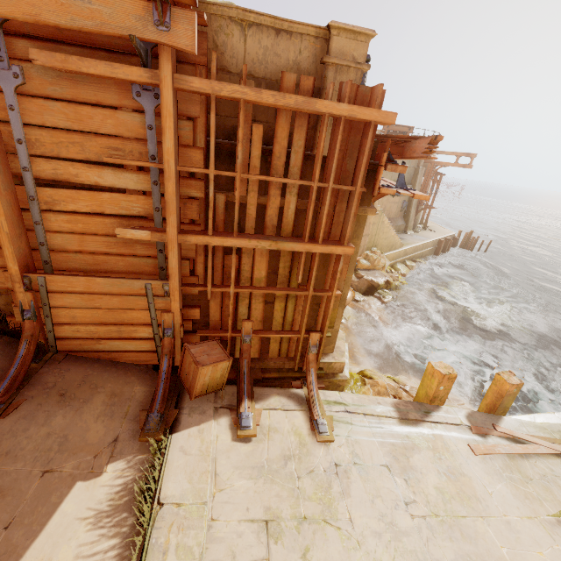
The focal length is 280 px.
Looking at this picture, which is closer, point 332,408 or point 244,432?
point 244,432

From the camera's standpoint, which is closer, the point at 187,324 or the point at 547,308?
the point at 187,324

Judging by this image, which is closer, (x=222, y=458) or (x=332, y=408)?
(x=222, y=458)

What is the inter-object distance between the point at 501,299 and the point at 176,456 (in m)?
21.9

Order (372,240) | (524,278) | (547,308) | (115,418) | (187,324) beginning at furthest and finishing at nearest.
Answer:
(524,278), (547,308), (372,240), (187,324), (115,418)

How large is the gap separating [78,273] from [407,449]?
5.98 metres

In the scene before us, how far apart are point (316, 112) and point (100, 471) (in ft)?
16.7

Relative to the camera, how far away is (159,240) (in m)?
3.92

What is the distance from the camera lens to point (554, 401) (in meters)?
10.5

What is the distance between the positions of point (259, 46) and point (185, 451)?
17.3 ft

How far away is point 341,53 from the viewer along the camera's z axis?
363 cm

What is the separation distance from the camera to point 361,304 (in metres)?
13.7

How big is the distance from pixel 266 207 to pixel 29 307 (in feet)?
12.0

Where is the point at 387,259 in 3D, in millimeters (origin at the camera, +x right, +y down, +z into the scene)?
(6662, -1343, 17547)

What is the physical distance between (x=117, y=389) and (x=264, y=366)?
2.43 meters

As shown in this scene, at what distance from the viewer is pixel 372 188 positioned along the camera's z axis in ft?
14.5

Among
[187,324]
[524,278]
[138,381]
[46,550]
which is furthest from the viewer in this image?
[524,278]

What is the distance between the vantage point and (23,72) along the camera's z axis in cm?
314

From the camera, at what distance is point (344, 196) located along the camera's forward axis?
4336 mm

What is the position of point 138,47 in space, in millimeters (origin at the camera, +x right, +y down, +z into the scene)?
(-1484, -2424, 2922)

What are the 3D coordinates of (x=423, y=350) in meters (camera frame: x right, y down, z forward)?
(6.21, 3.02, 12.16)

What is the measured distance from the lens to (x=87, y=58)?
3.00m

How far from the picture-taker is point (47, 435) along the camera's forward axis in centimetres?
338
